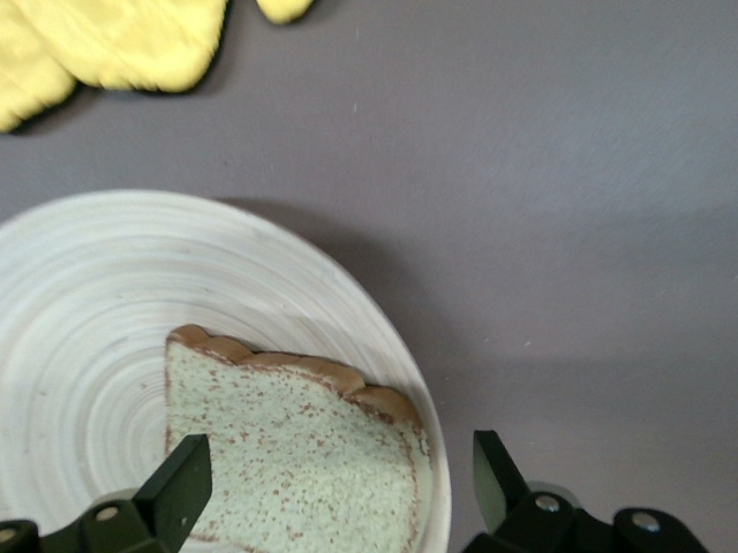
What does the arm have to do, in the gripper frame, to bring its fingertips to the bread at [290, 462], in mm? left 28 millimetres; down 33 millimetres; forward 45 millimetres
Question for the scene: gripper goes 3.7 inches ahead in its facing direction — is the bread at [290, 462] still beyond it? nope
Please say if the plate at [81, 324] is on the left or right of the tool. left
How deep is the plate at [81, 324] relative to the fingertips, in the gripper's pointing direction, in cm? approximately 7.2 centimetres
